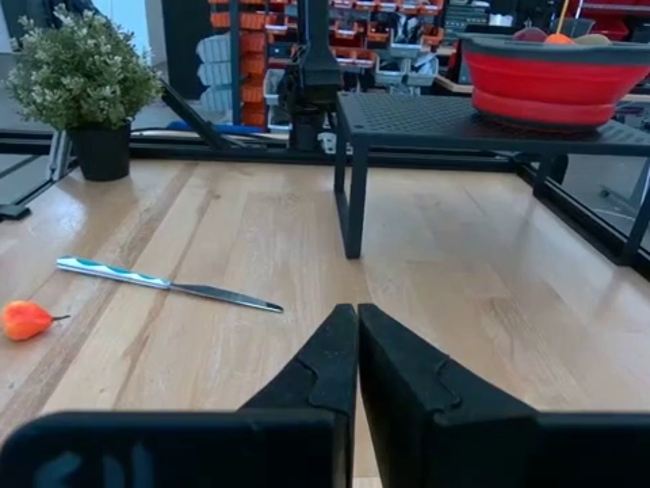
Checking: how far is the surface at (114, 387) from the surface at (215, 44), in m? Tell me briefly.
~2.73 meters

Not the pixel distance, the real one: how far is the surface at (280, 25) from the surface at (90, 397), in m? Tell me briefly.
Close to 2.52 meters.

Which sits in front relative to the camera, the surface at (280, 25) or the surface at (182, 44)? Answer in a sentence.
The surface at (280, 25) is closest.

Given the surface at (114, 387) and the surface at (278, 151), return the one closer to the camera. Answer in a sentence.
Pretty sure it's the surface at (114, 387).

